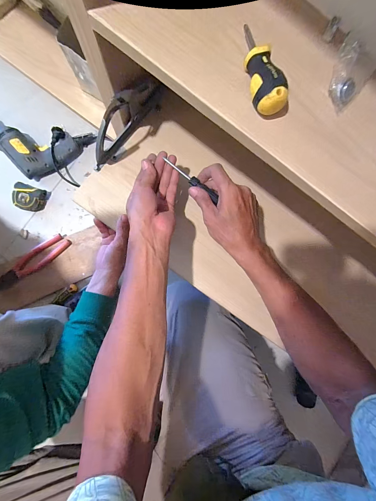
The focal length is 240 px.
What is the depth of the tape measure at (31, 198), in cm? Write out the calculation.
Opposite edges: (11, 192), (46, 204)
Actual size across the line of sight ≈ 10.2 cm
Size in pixels = √((46 − 11)² + (204 − 192)²) = 37 px
Distance = focal length × actual size ÷ size in pixels = 240 × 10.2 ÷ 37 = 66.2 cm
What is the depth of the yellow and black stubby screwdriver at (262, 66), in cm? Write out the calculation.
Opposite edges: (247, 24), (268, 118)
Actual size across the line of sight ≈ 9.9 cm
Size in pixels = √((268 − 247)² + (118 − 24)²) = 96 px
Distance = focal length × actual size ÷ size in pixels = 240 × 9.9 ÷ 96 = 24.8 cm
